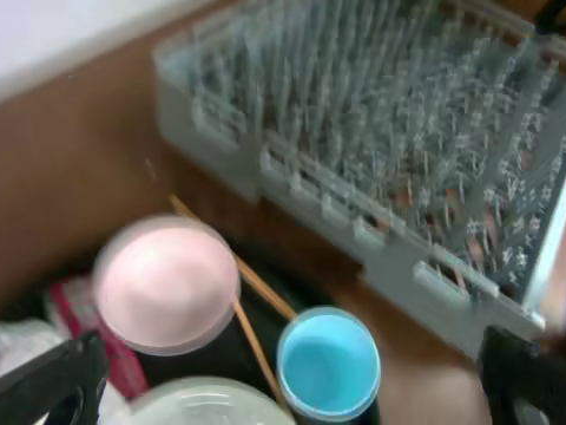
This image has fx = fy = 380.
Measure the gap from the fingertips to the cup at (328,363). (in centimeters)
About 25.1 centimeters from the cup at (328,363).
